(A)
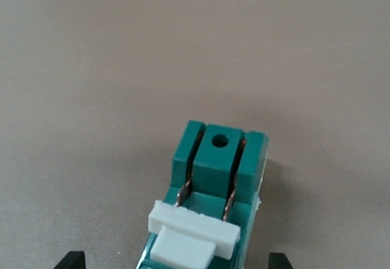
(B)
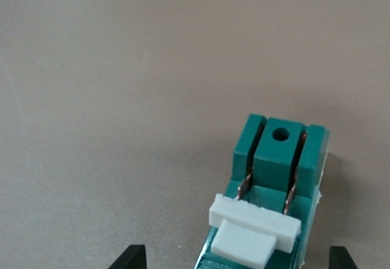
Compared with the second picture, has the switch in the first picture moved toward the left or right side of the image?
left
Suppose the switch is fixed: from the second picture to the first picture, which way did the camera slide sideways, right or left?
right
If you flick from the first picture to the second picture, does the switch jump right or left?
right
